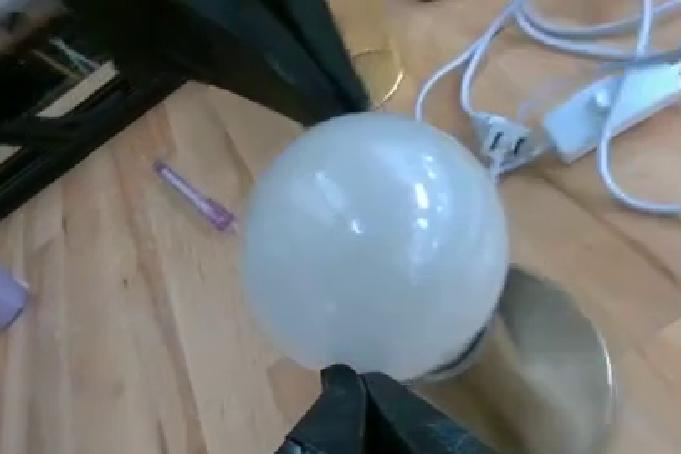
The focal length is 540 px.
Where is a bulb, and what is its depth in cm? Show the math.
Location: (375, 227)
Edge pixels: (245, 226), (507, 262)
Apparent span = sqrt((507 - 245)^2 + (262 - 226)^2) = 264 px
Actual span ≈ 5.7 cm
Distance = focal length * actual span / apparent span = 540 * 5.7 / 264 = 11.7 cm
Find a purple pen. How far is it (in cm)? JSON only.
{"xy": [220, 215], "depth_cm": 37.8}
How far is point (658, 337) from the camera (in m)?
0.210
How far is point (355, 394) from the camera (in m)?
0.091
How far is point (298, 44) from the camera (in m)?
0.124
